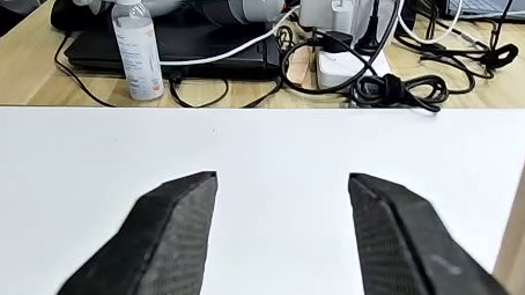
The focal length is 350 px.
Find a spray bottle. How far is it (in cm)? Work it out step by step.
Pixel: (137, 24)
Endpoints: (114, 33), (152, 24)
Span in pixels = sqrt((152 - 114)^2 + (33 - 24)^2) = 39 px
Physical span ≈ 3.9 cm
Depth = focal length * physical span / span in pixels = 350 * 3.9 / 39 = 35.0 cm
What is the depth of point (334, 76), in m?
0.435
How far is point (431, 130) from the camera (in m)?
0.393
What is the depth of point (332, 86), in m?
0.438
